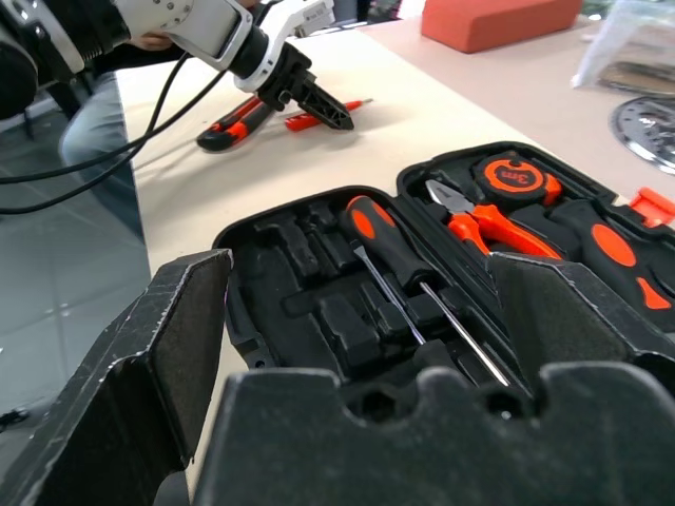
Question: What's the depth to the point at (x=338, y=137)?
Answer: approximately 43.5 centimeters

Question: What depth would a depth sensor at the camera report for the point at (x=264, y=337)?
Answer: approximately 25.4 centimeters

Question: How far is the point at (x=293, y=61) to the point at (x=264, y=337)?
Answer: approximately 26.9 centimeters

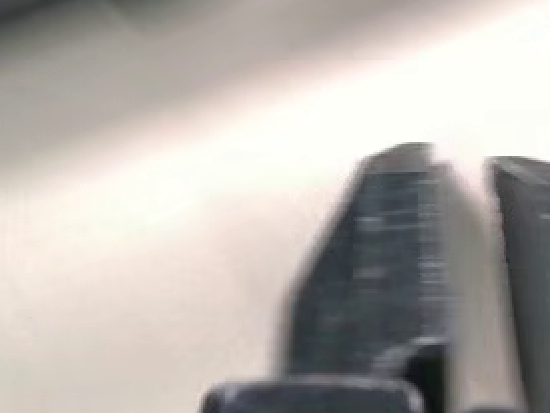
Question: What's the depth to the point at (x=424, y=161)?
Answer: approximately 10.0 centimeters

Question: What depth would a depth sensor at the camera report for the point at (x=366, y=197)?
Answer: approximately 8.9 centimeters

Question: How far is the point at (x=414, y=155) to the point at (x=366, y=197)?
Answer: approximately 1.8 centimeters

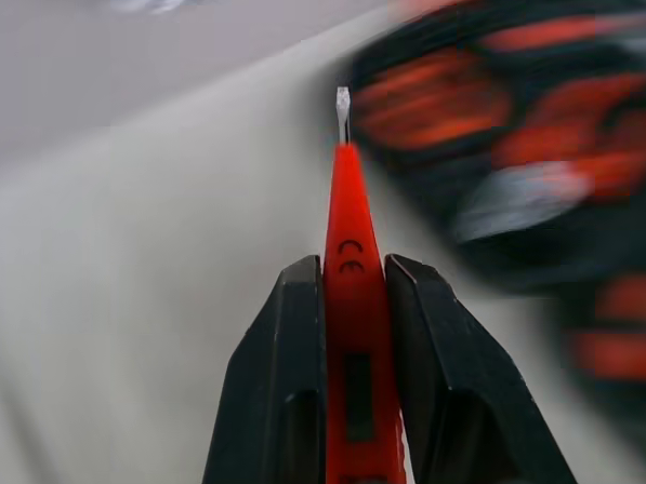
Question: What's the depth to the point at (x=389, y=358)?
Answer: approximately 7.9 centimeters

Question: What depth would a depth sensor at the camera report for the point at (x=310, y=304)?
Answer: approximately 7.3 centimeters

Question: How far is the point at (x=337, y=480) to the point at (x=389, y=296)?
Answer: approximately 3.6 centimeters

